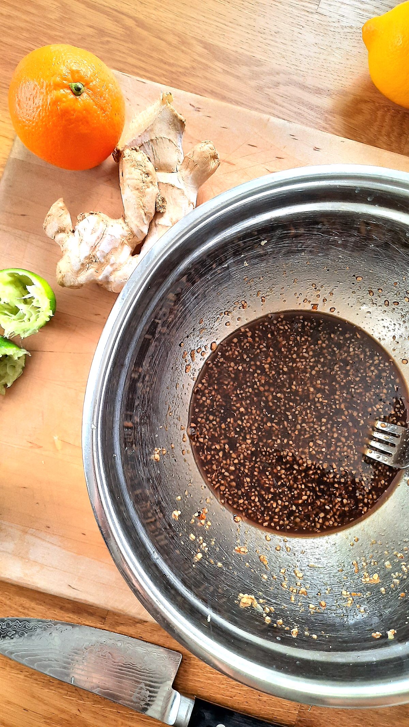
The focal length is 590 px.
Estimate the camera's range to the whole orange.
13.7 in.

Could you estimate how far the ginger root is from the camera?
14.5 in.

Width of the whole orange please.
3.1 in.

